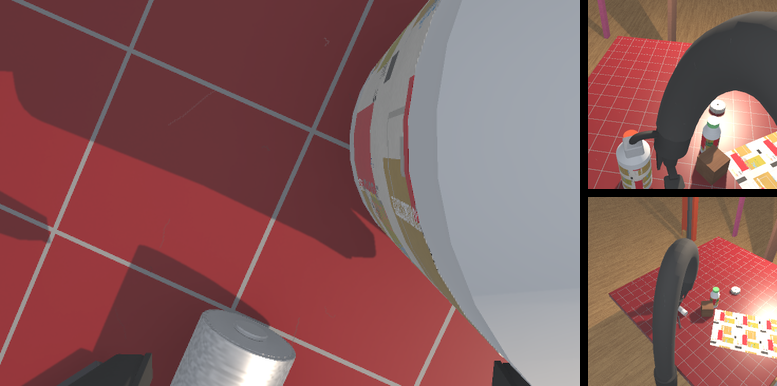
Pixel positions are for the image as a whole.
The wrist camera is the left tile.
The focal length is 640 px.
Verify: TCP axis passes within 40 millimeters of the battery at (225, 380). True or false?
true
